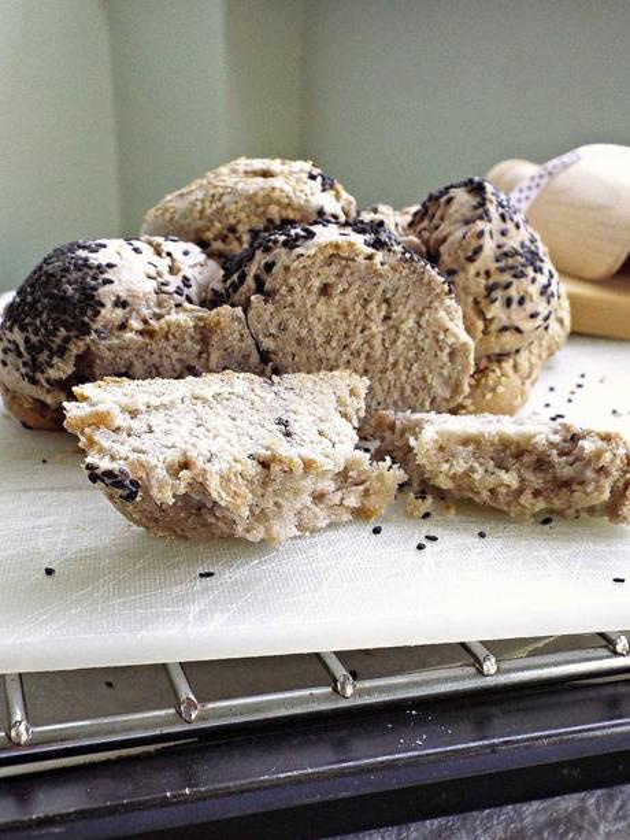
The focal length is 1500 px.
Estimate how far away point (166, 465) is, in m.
0.321
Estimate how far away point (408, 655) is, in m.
0.325
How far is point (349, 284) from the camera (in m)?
0.383
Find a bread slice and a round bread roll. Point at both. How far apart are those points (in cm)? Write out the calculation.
Bread slice: at (232, 454), depth: about 32.7 cm
Round bread roll: at (354, 313), depth: about 38.5 cm
Gap across the image: about 4.5 cm
Depth gap = 38.5 - 32.7 = 5.8 cm
Total distance = sqrt(gap across the image^2 + depth gap^2) = sqrt(4.5^2 + 5.8^2) = 7.3 cm
